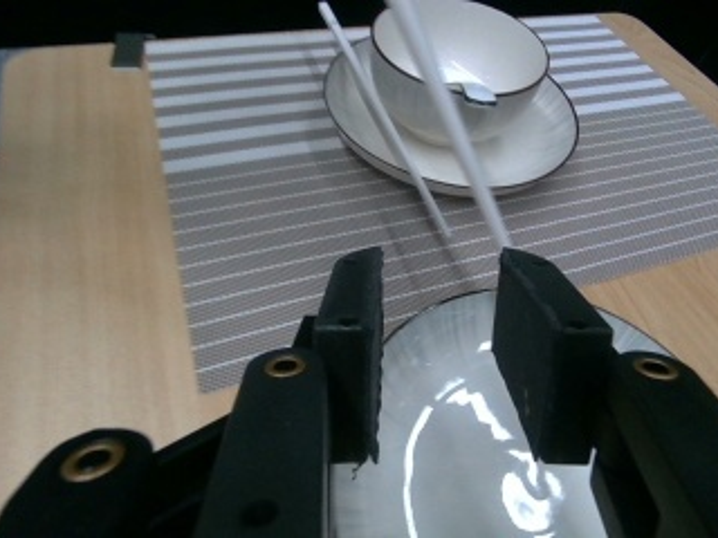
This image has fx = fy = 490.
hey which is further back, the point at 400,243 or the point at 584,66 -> the point at 584,66
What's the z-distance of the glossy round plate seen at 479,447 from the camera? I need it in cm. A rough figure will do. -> 22 centimetres
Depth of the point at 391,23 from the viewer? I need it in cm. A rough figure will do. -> 33 centimetres
